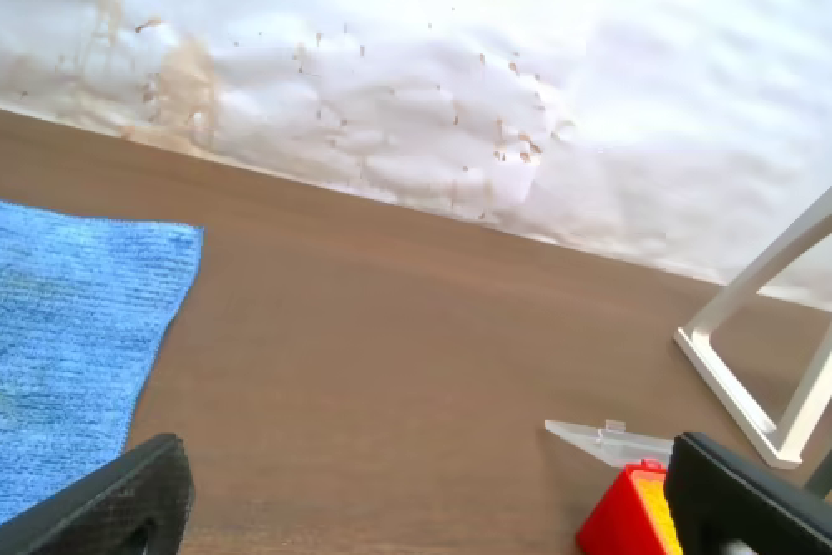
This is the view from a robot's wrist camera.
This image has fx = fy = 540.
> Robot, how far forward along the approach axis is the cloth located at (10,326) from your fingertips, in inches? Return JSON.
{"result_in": 6.7}
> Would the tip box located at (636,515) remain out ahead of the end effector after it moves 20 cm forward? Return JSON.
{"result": false}
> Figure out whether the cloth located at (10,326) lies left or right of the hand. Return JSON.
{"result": "left"}
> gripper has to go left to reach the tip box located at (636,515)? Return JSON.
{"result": false}
